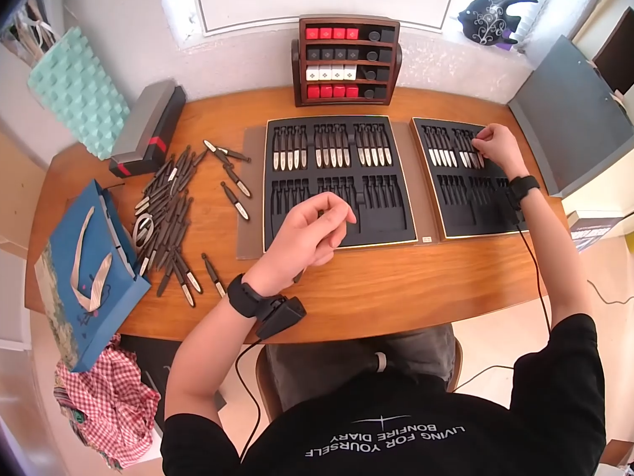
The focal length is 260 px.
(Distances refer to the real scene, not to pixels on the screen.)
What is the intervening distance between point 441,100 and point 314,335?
549 millimetres

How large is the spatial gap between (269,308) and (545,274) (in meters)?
0.401

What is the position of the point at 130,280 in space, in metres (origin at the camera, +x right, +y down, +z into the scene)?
(-0.289, 0.065, 0.315)

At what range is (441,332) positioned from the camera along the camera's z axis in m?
0.516

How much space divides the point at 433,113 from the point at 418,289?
363 mm

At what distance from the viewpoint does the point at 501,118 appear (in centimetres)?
46.1

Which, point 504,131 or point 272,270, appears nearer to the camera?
point 272,270

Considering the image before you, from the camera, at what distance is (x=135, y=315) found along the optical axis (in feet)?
1.130

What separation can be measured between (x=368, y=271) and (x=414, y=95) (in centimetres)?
41.3

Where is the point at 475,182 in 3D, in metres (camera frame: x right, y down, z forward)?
(0.286, -0.101, 0.396)

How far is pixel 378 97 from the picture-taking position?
412 millimetres

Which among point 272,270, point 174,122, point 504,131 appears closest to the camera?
point 272,270

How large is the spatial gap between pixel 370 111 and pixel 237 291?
16.23 inches

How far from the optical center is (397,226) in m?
0.370

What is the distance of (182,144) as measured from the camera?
441 millimetres

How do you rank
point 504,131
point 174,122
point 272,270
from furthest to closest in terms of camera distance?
point 174,122 → point 504,131 → point 272,270

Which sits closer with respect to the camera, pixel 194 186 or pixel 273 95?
pixel 194 186

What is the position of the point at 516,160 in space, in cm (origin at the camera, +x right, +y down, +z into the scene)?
(31.6, -12.5, 30.8)

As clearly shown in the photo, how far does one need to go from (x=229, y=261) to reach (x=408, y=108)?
454mm

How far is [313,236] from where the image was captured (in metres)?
0.262

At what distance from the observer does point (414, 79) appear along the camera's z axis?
47.3cm

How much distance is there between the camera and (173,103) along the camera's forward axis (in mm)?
428

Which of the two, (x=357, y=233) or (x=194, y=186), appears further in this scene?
(x=194, y=186)
